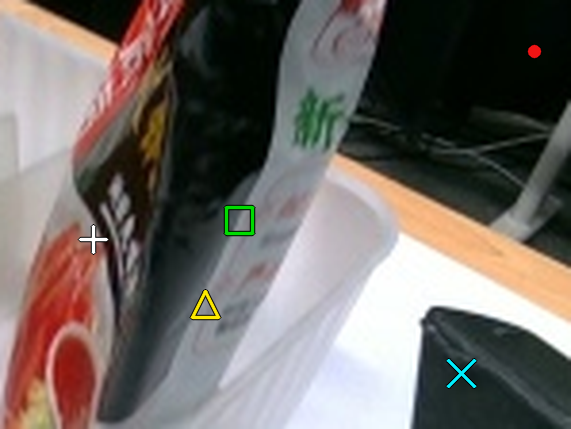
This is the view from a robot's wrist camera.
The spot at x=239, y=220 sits 12.4 centimeters from the camera.
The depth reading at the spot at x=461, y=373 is 9.7 centimeters.
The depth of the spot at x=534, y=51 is 208.2 centimeters.
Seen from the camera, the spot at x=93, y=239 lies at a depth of 18.6 centimeters.
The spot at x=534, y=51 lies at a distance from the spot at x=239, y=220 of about 206.4 centimeters.
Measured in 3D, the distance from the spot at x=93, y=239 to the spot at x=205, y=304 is 6.0 centimeters.
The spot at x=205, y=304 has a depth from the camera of 13.5 centimeters.
